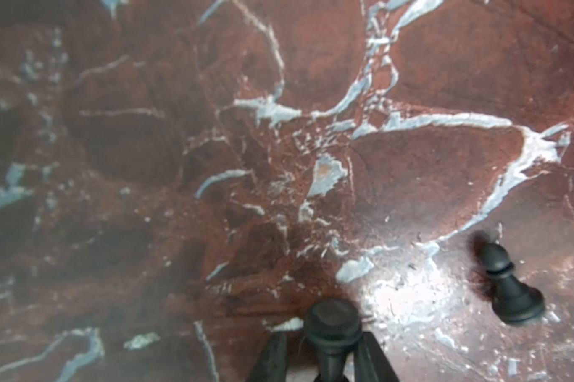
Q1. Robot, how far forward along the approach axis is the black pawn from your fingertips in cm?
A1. 0.8

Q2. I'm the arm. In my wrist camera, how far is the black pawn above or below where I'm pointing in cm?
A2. 1.8 up

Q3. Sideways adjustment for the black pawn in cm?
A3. 6.2 right

